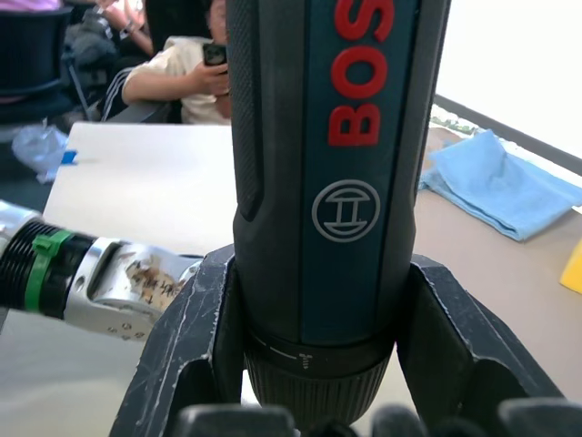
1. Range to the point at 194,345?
Roughly 0.058 m.
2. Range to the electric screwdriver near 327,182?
Roughly 0.059 m.
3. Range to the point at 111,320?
Roughly 0.214 m.
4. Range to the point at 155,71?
Roughly 0.993 m.
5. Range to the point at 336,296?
Roughly 0.067 m.
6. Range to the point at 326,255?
Roughly 0.063 m.
